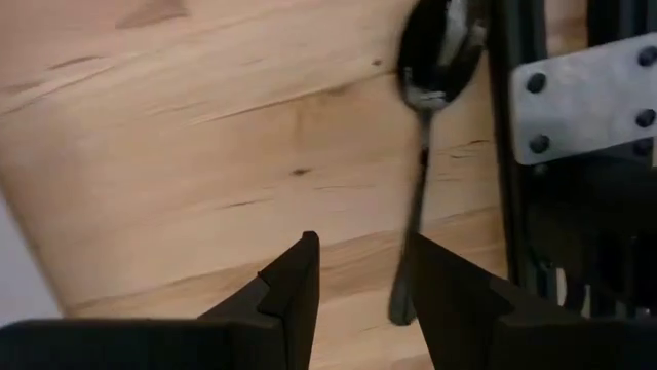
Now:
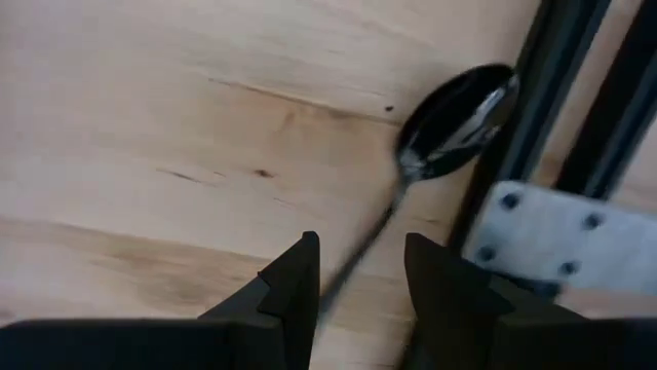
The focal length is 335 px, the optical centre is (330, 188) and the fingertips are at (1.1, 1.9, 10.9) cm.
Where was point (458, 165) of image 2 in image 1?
[467, 75]
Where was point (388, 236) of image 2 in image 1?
[435, 177]
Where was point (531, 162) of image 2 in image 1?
[540, 34]
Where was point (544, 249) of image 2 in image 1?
[603, 113]
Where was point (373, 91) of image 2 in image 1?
[357, 55]
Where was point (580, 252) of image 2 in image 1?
[648, 96]
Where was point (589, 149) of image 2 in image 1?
out of view
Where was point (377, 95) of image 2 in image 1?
[361, 56]
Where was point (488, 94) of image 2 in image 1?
[447, 0]
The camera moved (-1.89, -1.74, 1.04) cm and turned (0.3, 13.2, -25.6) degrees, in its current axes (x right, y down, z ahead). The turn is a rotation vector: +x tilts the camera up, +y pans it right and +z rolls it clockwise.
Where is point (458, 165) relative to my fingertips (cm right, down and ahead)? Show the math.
Same point in image 1: (467, 75)
Lens distortion: small
Corrected for the turn = (467, 75) rotated by (-0.3, -13.2, 25.6) degrees = (417, 134)
Shift in x = 417 − 458 = -41 px
Pixels from centre = 417 − 330 = 87 px
Depth = (focal length × move right − pixels from centre × move ahead) / shift = (335 × (-1.89) − 87 × 1.04) / (-41) = (-633.15 − 90.48) / (-41) = -723.63 / (-41) = 17.6 cm
Right of the camera = (x − centre x) × depth / focal length = (458 − 330) × 17.6 / 335 = 6.7 cm
Down from the camera = (y − centre y) × depth / focal length = (165 − 188) × 17.6 / 335 = -1.2 cm
Offset = (right, down, depth) − fingertips = (6.7, -1.2, 17.6) − (1.1, 1.9, 10.9) = (5.6, -3.1, 6.7) cm
Would the fingertips close on that exact spot? no
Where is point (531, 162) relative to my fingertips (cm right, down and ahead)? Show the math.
Same point in image 1: (540, 34)
Lens distortion: small
Corrected for the turn = (540, 34) rotated by (-0.3, -13.2, 25.6) degrees = (484, 132)
Shift in x = 484 − 531 = -47 px
Pixels from centre = 484 − 330 = 154 px
Depth = (focal length × move right − pixels from centre × move ahead) / shift = (335 × (-1.89) − 154 × 1.04) / (-47) = (-633.15 − 160.16) / (-47) = -793.31 / (-47) = 16.9 cm
Right of the camera = (x − centre x) × depth / focal length = (531 − 330) × 16.9 / 335 = 10.1 cm
Down from the camera = (y − centre y) × depth / focal length = (162 − 188) × 16.9 / 335 = -1.3 cm
Offset = (right, down, depth) − fingertips = (10.1, -1.3, 16.9) − (1.1, 1.9, 10.9) = (9.0, -3.2, 6.0) cm
Would the fingertips close on that exact spot? no
